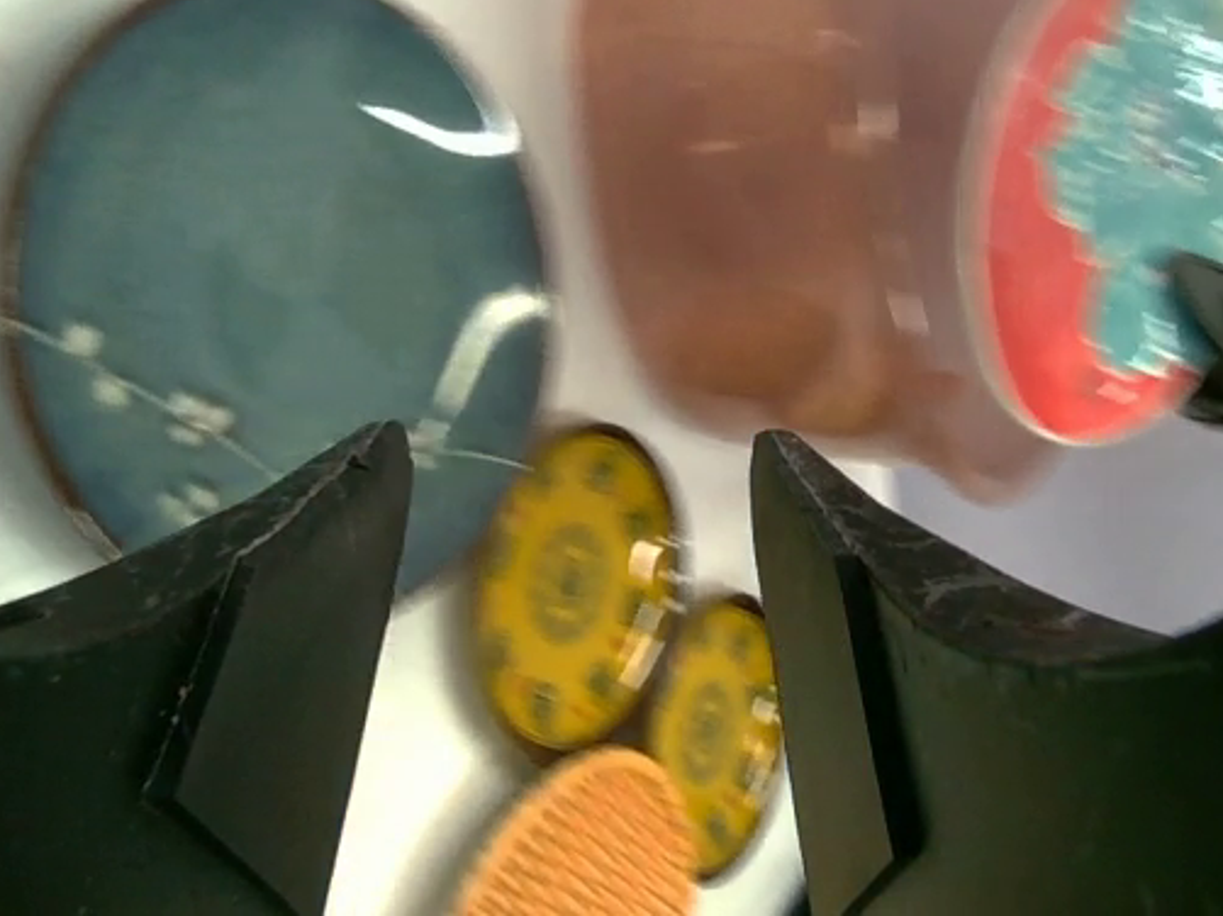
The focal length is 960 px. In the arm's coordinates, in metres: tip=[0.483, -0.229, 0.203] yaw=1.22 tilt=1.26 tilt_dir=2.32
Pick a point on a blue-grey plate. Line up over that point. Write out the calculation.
Blue-grey plate: at (274, 247)
Going straight down, the gripper lands at: (84, 449)
Offset right in the picture ≈ 0.062 m
Offset up in the picture ≈ 0.065 m
Picture right, in the arm's axes = (cos(yaw), sin(yaw)) = (cos(1.22), sin(1.22)) = (0.344, 0.939)
Picture up, in the arm's axes = (-sin(yaw), cos(yaw)) = (-0.939, 0.344)
Move = offset right × picture right + offset up × picture up = 0.062 × (0.344, 0.939) + 0.065 × (-0.939, 0.344) = (-0.040, 0.081) m
Target = tip + move = (0.483, -0.229) + (-0.040, 0.081) = (0.443, -0.148) m
Distance to move = √((-0.040)² + 0.081²) = 0.090 m
Lined up to begin with (within 0.02 m)? 0.090 ≥ 0.02, so no
